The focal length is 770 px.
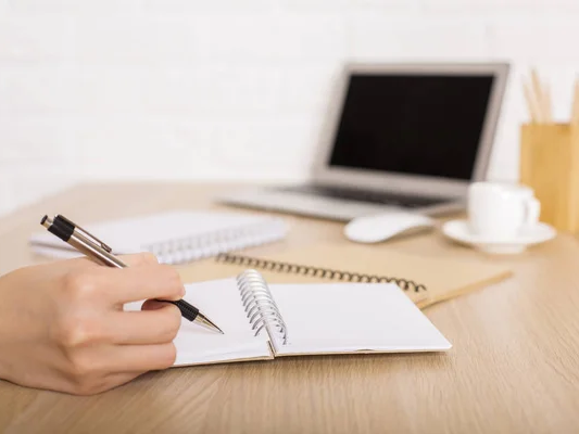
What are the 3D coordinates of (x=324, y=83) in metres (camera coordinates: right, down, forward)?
(0.07, -0.27, 1.53)

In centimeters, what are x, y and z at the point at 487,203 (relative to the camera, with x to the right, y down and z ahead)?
(26, -2, 101)

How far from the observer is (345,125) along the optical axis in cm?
148

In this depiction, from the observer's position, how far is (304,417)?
0.52 m

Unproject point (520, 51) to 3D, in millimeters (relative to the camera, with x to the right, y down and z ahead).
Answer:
(446, -319, 1478)

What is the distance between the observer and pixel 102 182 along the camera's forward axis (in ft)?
5.14

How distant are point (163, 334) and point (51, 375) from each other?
86 millimetres

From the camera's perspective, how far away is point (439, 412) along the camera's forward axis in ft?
1.71

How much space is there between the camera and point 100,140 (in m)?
1.57

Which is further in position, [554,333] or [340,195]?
[340,195]

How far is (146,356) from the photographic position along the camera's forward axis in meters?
0.56

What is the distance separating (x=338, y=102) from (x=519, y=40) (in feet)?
1.20

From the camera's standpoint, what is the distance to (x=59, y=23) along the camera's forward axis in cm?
152

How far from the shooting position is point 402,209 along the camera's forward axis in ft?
3.92

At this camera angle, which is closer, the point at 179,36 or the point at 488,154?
the point at 488,154

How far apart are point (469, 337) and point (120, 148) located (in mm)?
1068

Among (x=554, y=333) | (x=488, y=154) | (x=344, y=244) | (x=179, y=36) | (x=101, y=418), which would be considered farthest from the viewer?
(x=179, y=36)

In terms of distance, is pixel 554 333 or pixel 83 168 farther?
pixel 83 168

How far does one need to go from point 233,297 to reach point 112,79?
3.09 feet

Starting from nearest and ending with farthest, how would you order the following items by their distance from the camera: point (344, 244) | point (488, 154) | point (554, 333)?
point (554, 333), point (344, 244), point (488, 154)

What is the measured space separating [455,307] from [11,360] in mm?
416

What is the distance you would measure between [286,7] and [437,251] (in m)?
0.70

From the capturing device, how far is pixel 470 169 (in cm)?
127
